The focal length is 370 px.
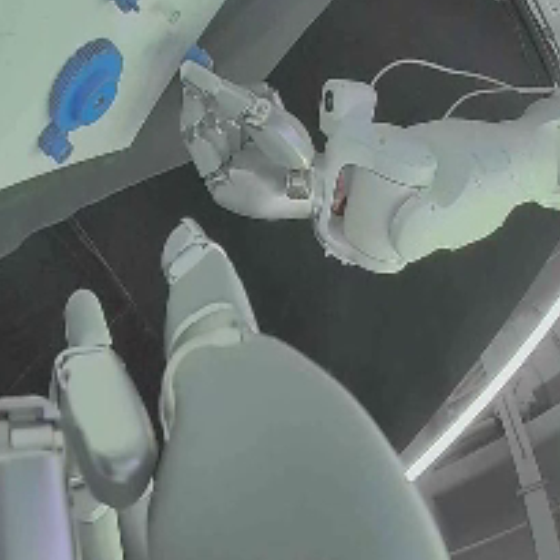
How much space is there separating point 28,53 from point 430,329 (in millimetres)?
1284

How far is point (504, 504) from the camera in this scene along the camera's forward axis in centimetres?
224.5

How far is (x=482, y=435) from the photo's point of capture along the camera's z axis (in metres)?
2.421

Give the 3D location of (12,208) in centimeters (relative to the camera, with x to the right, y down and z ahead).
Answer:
(-22.5, -6.0, 26.2)

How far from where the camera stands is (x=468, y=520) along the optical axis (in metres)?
2.266

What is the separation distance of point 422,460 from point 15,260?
2316 mm

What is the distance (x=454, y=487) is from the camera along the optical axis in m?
2.367

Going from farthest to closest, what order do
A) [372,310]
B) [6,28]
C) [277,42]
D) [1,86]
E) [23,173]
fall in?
[372,310]
[277,42]
[23,173]
[1,86]
[6,28]

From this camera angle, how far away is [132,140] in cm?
40.0

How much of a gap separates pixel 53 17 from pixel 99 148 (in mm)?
183

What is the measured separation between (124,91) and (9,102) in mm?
135

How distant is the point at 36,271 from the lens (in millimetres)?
688

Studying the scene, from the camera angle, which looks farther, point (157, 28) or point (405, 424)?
point (405, 424)

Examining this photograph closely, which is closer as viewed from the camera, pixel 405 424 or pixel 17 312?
pixel 17 312

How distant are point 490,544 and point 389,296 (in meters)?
2.089

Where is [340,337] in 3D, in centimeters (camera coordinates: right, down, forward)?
(19.6, 14.3, 119.5)

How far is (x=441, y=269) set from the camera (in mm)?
1229

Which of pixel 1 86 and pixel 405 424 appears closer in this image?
pixel 1 86

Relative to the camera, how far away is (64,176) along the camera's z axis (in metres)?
0.315

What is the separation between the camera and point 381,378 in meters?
1.238

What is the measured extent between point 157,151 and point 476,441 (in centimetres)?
271.3

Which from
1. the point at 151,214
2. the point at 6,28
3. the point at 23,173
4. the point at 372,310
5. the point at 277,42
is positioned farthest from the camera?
the point at 372,310

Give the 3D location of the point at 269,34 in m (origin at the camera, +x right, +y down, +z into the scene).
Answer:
(-0.004, -0.296, 0.525)
